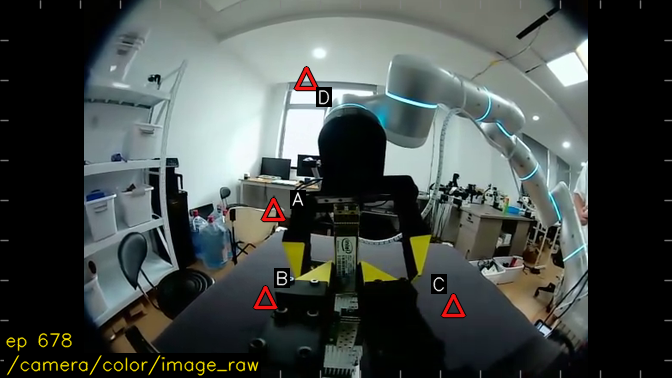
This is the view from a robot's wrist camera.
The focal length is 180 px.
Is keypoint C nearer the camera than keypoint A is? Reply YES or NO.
YES
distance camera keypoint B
approximately 285 mm
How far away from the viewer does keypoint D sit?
approximately 2773 mm
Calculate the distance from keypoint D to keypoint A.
approximately 2551 mm
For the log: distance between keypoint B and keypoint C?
approximately 392 mm
